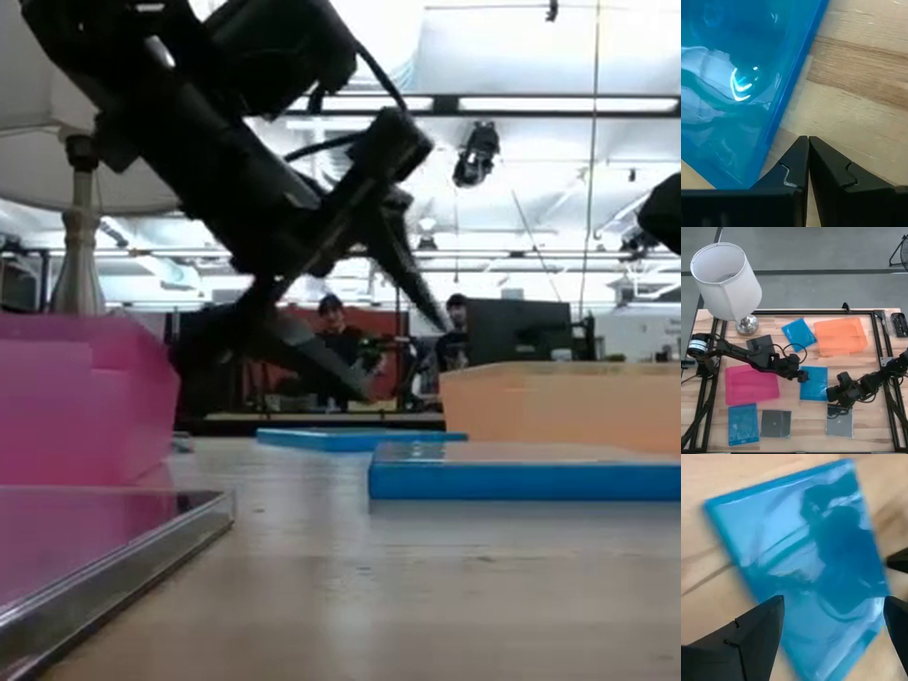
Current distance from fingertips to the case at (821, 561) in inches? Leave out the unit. 2.8
